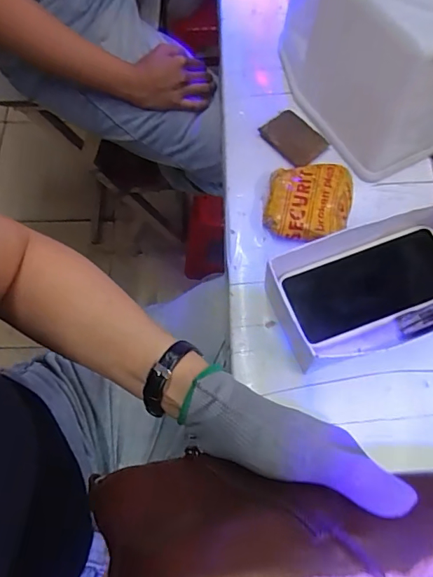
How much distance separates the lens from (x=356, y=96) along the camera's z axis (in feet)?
1.557

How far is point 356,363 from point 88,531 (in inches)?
10.78

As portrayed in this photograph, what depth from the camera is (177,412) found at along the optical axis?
0.305 m

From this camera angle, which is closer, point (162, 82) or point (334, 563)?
point (334, 563)

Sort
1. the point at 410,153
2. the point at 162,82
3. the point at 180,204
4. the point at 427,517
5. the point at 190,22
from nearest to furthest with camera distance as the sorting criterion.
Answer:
the point at 427,517, the point at 410,153, the point at 162,82, the point at 190,22, the point at 180,204

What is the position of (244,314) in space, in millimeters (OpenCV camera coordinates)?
(28, 25, 446)

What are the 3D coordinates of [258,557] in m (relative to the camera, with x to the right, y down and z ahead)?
(0.018, 0.116, 0.198)

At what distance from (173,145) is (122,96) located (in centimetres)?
10.3

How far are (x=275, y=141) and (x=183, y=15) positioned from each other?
77.6 centimetres

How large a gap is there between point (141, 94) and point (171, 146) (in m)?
0.088

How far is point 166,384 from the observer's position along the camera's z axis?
11.76 inches

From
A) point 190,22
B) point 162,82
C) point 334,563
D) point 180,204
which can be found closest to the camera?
point 334,563

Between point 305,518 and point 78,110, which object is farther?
point 78,110

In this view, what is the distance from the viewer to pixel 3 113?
158.4 cm

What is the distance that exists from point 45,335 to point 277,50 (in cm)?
46.5

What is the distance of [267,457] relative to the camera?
25.4cm

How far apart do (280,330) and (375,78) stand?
0.844 ft

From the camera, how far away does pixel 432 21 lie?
0.380m

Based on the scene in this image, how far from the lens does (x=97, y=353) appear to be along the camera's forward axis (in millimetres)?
320

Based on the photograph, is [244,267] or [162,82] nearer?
[244,267]

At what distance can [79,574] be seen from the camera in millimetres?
368

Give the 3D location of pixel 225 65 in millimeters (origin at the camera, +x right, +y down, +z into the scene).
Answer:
(12, -287, 589)

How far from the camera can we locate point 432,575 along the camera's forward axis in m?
0.212
